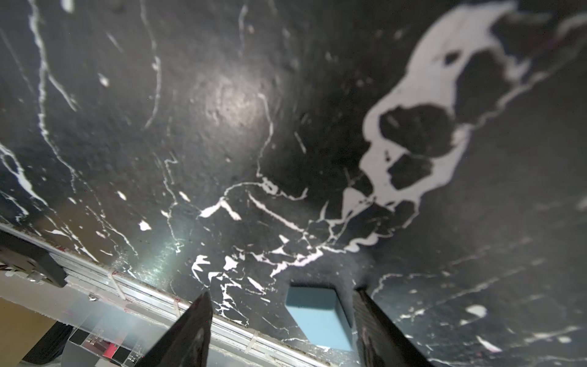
<question>If I drew a straight line from point (399, 106) to point (131, 302), how long would it be?
A) 28.3 centimetres B) 13.5 centimetres</question>
<answer>A</answer>
<question>what's the real distance point (192, 224) to point (351, 341)
A) 20.6 centimetres B) 43.5 centimetres C) 9.8 centimetres</question>
<answer>C</answer>
<question>What depth would a depth sensor at the camera report for point (435, 17)?
A) 3.5 centimetres B) 2.1 centimetres C) 10.2 centimetres D) 6.0 centimetres</question>
<answer>A</answer>
<question>Looking at this photo, would you say point (351, 341) is nearer to the camera than point (131, 302)?
A) No B) Yes</question>
<answer>B</answer>
<question>What's the z-distance of point (410, 265) from the camera?
A) 7.3 centimetres B) 11.9 centimetres</question>
<answer>A</answer>
<question>Distance of point (143, 325) from the lens?
A) 26.3 centimetres B) 12.2 centimetres C) 17.9 centimetres D) 38.6 centimetres</question>
<answer>A</answer>
<question>Tell me the distance between point (435, 17) and point (143, 325).
A) 52.1 centimetres B) 36.4 centimetres C) 74.7 centimetres</question>
<answer>B</answer>
